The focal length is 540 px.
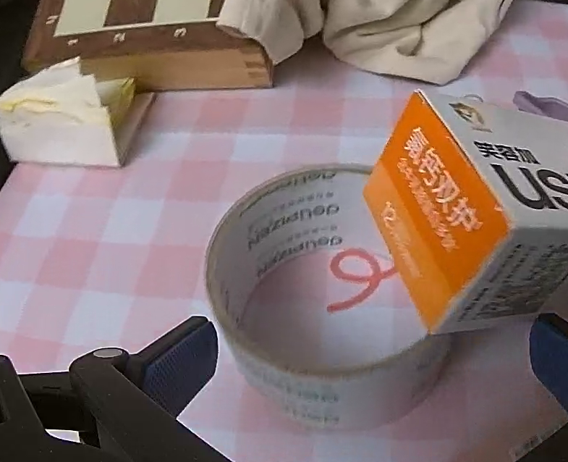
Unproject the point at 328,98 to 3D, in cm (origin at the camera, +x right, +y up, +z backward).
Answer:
(2.3, 7.1, -28.4)

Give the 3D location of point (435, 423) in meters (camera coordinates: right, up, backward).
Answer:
(0.049, -0.065, -0.168)

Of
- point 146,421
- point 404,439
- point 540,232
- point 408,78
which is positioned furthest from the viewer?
point 408,78

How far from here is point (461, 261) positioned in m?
0.118

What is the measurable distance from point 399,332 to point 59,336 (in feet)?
0.442

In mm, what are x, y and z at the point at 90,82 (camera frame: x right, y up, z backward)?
(-96, 70, -245)

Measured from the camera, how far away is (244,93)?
293mm

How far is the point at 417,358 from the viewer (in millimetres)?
144

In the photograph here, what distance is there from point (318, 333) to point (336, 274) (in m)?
0.027

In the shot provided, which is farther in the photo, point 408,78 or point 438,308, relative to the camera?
point 408,78

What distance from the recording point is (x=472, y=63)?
295 millimetres

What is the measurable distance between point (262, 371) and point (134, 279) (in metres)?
0.093

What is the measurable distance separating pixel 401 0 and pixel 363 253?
0.146m

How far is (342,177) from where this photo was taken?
0.190 meters

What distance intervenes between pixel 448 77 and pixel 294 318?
0.166 m

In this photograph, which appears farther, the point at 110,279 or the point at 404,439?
the point at 110,279

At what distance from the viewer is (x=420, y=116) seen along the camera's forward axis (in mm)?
127

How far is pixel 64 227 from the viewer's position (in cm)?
24.3

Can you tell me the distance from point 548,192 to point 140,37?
0.221 meters

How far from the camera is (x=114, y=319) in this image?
20.8 centimetres

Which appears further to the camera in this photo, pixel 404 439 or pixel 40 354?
pixel 40 354

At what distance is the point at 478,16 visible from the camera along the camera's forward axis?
11.25 inches

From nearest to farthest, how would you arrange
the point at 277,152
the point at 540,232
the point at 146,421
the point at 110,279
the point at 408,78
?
the point at 146,421
the point at 540,232
the point at 110,279
the point at 277,152
the point at 408,78
